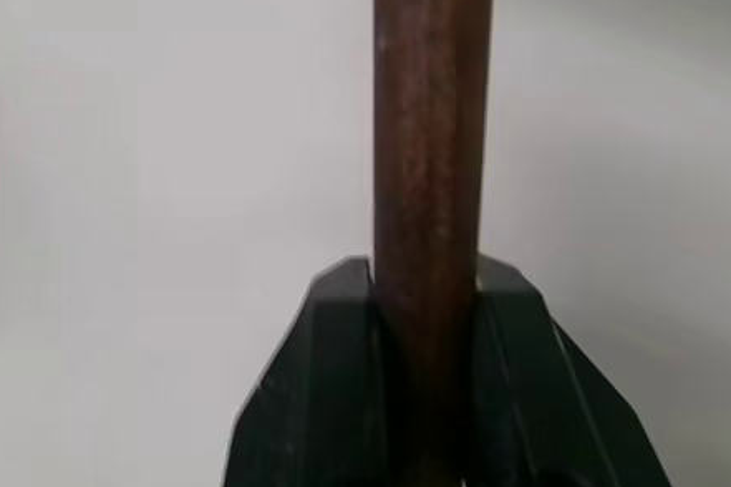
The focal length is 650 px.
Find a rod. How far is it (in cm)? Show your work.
Location: (433, 70)
Edges: (373, 216), (478, 216)
Apparent size = 478 - 373 = 105 px
True size ≈ 1.2 cm
Distance = focal length × true size / apparent size = 650 × 1.2 / 105 = 7.4 cm
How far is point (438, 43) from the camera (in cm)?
6.8
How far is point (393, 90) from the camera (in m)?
0.070
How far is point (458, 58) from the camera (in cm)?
6.9
